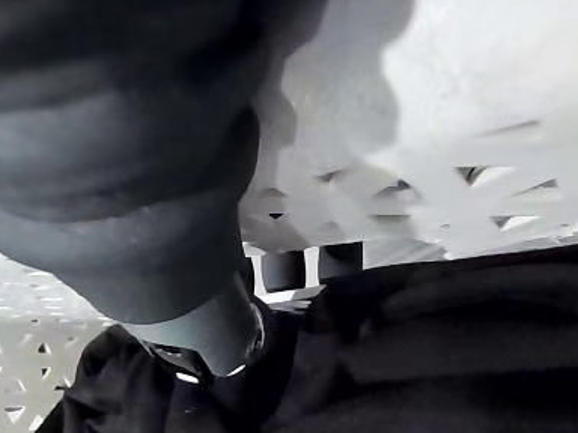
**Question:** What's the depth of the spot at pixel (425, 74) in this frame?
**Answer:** As far as I can tell, the spot at pixel (425, 74) is 2.6 inches from the camera.

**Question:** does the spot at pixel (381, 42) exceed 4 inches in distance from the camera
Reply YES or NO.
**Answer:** NO

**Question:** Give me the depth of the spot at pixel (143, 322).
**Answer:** In this image, the depth of the spot at pixel (143, 322) is roughly 3.2 inches.

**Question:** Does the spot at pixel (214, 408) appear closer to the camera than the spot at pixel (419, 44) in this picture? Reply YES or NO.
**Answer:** NO

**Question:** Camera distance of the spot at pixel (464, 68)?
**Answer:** The spot at pixel (464, 68) sits 2.5 inches from the camera.

